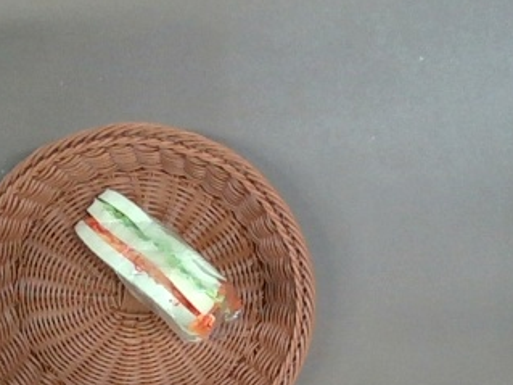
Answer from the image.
For the sandwich at x=156, y=263, the width is 5.1 cm.
Between the basket at x=18, y=358 and the sandwich at x=156, y=263, the nearer to the camera turns out to be the sandwich.
